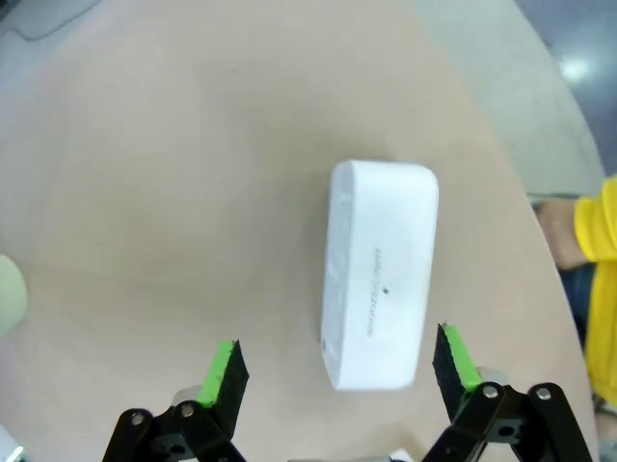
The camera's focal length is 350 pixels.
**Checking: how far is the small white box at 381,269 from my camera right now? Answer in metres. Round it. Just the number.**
0.18

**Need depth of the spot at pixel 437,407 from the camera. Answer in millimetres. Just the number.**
285

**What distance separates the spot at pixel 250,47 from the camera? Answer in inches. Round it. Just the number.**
9

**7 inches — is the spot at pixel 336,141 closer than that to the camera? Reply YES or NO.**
NO

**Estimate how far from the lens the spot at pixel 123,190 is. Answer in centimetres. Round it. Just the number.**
24

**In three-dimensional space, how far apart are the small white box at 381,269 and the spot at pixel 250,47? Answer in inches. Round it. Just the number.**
7

